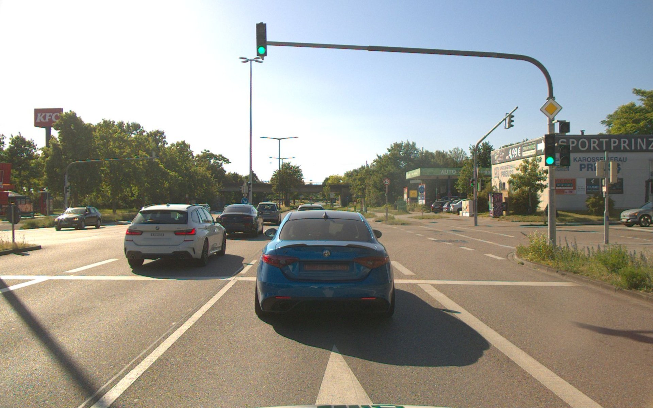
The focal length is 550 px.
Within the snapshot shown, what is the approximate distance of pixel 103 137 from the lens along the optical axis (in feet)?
233

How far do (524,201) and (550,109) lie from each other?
31.4 m

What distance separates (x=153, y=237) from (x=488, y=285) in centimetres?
712

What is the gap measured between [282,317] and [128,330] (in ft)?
6.40

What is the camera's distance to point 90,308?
7.89 metres

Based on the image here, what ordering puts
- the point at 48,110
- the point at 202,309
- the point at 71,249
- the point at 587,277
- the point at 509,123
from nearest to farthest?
the point at 202,309 < the point at 587,277 < the point at 71,249 < the point at 509,123 < the point at 48,110

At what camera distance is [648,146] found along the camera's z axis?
45602 mm

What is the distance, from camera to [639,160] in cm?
4594

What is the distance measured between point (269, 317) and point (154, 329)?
142 centimetres

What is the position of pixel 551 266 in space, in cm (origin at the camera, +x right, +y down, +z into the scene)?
(521, 149, 1303)

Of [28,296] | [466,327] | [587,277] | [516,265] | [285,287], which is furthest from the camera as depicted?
[516,265]

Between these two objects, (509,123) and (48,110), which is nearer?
(509,123)

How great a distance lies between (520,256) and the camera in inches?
611

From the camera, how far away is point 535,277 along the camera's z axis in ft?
38.7

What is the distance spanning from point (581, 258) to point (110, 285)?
36.5 feet

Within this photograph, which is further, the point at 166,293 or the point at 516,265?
the point at 516,265

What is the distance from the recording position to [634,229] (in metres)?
29.5

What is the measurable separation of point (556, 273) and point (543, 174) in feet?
121

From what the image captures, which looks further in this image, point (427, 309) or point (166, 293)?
point (166, 293)

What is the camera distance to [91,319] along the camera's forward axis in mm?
7294

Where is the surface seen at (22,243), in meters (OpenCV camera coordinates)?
(-9.99, 1.32, 17.76)

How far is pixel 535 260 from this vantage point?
14.3 m

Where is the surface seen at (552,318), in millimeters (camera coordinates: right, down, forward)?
(3079, 1565, 7669)
